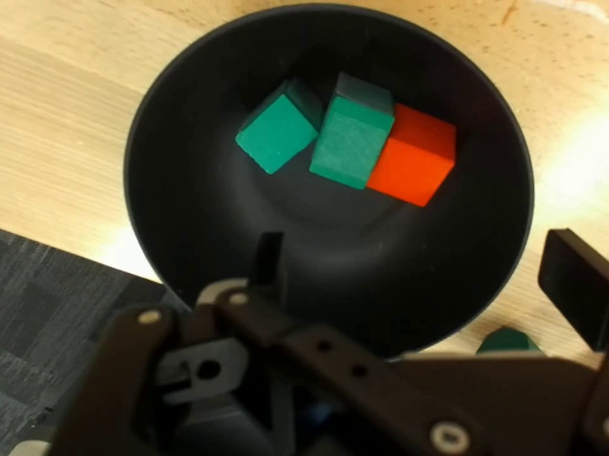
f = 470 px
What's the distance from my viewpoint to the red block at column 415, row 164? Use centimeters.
20.6 cm or so.
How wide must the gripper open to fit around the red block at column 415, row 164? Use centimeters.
Maybe 3.1 cm.
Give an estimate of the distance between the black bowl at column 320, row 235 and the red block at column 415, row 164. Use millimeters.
They're about 83 mm apart.
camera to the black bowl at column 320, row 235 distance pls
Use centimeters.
26.8 cm from the camera.
